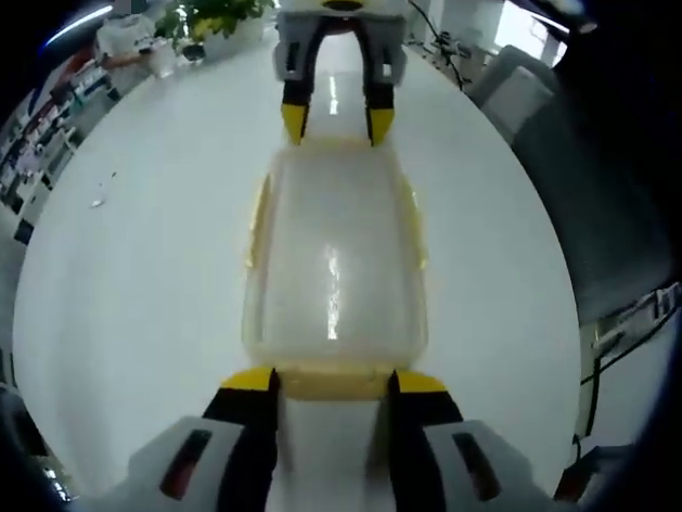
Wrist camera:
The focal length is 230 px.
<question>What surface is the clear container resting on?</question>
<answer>A smooth white table</answer>
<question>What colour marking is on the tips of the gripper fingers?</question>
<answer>Yellow tips on black</answer>
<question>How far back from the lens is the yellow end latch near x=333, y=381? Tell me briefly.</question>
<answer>Somewhere near 11.0 cm.</answer>
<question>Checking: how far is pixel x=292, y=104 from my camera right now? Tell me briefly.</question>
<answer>Maybe 15.3 cm.</answer>
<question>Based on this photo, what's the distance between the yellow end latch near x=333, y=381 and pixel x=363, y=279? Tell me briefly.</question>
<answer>Around 6.6 cm.</answer>
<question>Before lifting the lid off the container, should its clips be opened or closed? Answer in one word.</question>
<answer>Opened</answer>
